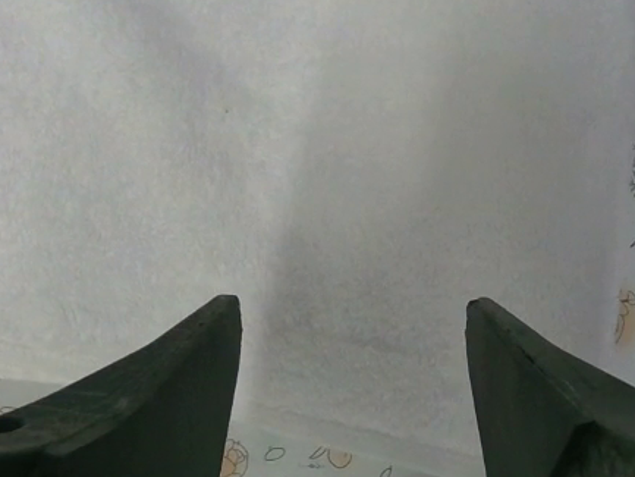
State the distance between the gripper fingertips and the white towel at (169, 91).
Around 6.6 inches, I'd say.
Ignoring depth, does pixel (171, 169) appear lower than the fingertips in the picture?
No.
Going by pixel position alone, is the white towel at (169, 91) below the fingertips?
No.
